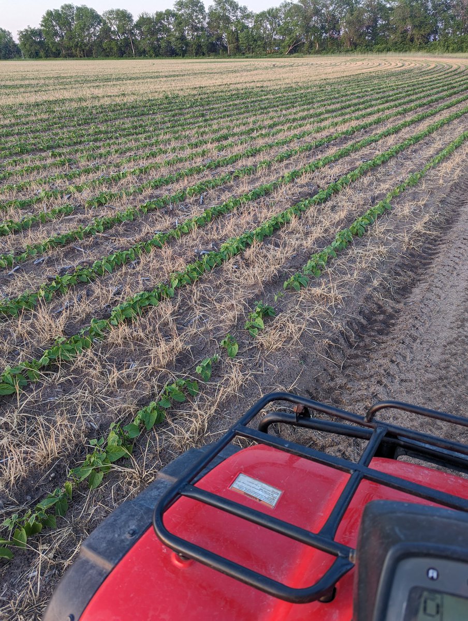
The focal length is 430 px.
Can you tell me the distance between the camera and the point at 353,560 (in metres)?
1.12

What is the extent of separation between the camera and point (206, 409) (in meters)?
3.42

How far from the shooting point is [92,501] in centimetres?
274

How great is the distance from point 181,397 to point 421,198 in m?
6.45

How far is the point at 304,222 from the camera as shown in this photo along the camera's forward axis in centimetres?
692

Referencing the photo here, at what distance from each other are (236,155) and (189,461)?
10015mm

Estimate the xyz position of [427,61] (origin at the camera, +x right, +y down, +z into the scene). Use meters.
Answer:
(19.57, -25.18, 43.34)

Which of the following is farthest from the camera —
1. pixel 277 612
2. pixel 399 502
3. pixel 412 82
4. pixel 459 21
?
pixel 459 21

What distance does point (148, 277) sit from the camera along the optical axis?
212 inches

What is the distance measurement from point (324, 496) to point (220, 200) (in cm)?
712

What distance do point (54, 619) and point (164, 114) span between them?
1853 cm

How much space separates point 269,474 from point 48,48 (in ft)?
317

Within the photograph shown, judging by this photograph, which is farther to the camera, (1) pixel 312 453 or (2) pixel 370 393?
(2) pixel 370 393

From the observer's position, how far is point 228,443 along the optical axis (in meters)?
1.62

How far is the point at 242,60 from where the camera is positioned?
57.0 m

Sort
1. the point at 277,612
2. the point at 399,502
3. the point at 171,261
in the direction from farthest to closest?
the point at 171,261 > the point at 277,612 > the point at 399,502

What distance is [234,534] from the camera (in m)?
1.37

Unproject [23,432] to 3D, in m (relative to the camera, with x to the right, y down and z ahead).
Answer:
(-1.60, 0.93, 3.25)

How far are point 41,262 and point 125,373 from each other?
10.1 ft

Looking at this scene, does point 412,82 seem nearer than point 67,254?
No

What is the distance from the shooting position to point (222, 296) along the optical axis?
494 cm

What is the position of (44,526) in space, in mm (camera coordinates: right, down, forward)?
(-1146, 1306, 2594)

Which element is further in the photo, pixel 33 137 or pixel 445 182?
pixel 33 137
